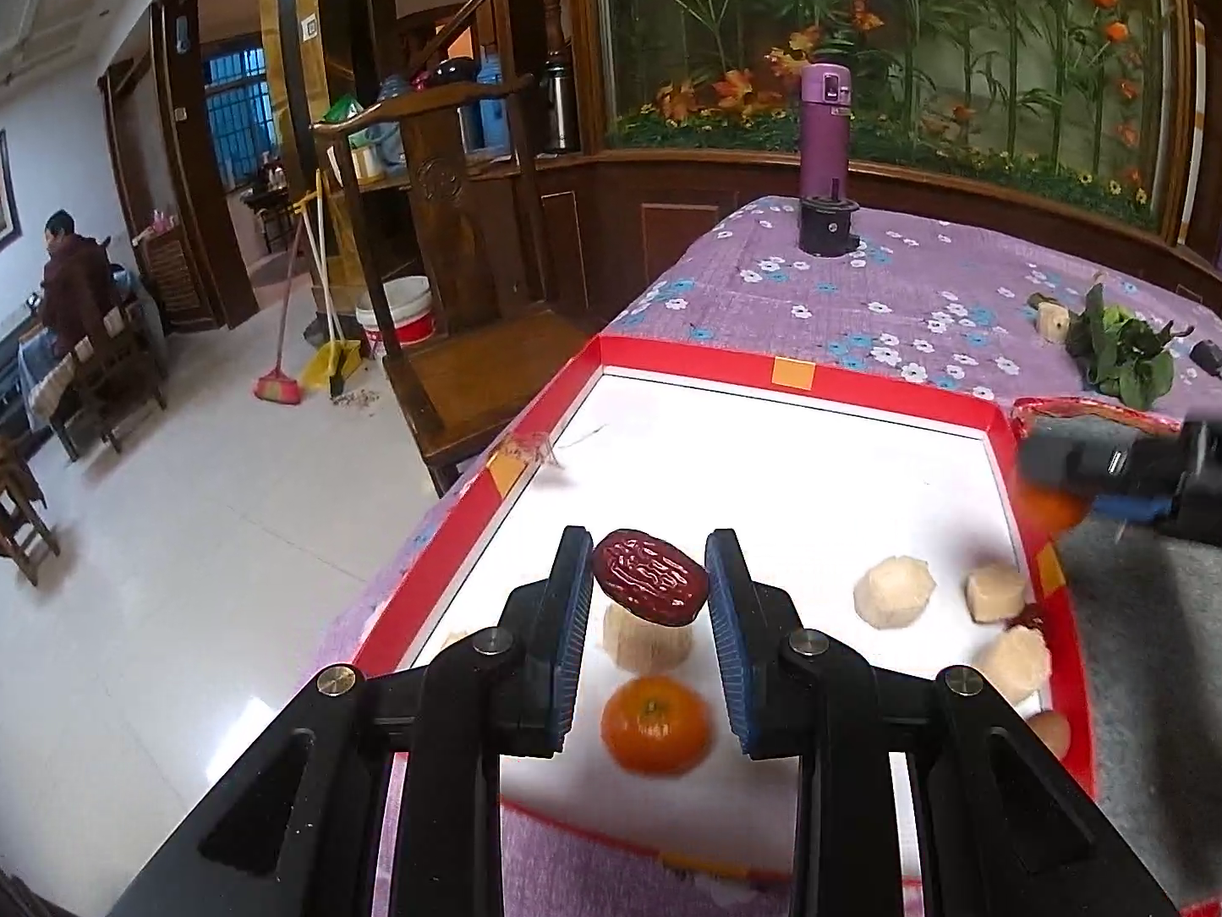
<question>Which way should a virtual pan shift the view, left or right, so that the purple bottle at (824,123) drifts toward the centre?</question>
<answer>right</answer>
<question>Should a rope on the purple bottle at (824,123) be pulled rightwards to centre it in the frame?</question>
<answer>no</answer>
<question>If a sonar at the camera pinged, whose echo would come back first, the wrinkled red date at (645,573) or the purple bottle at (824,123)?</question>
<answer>the wrinkled red date</answer>
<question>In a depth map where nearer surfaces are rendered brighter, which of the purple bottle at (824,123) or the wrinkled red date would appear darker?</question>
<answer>the purple bottle</answer>
